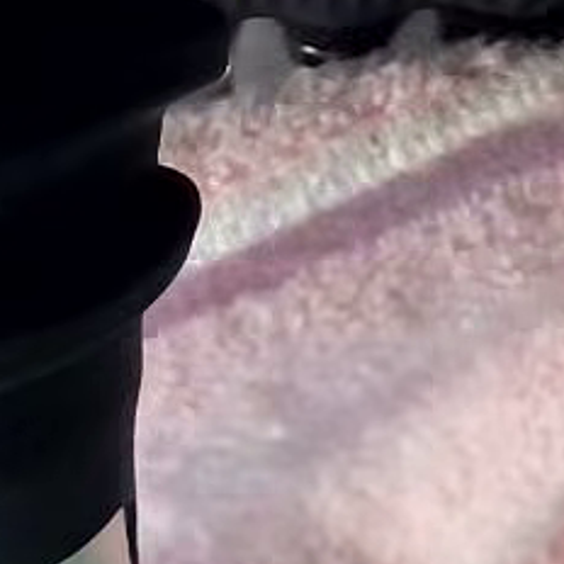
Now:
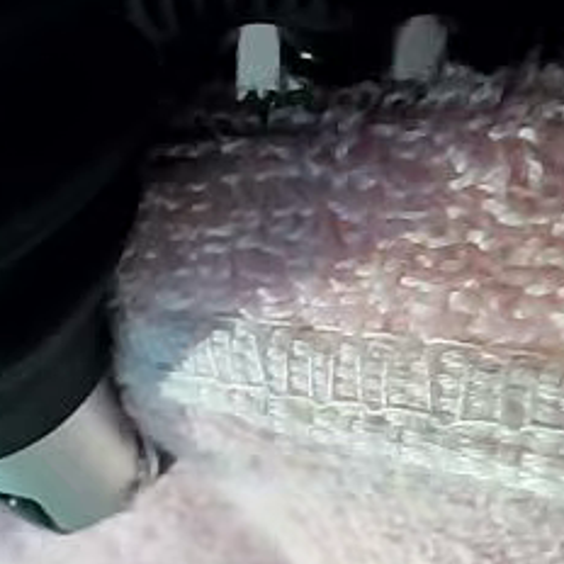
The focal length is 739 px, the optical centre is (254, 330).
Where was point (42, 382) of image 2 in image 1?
on the gripper
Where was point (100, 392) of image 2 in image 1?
on the gripper
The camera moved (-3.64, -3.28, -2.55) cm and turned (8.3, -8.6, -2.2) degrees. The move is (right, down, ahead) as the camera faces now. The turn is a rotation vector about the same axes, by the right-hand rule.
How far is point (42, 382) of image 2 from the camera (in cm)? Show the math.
In image 1: it moves with the camera, so can't triangulate
Depth by eye ≈ 6.6 cm
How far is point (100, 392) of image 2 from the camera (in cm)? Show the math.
In image 1: it moves with the camera, so can't triangulate
Depth by eye ≈ 7.3 cm
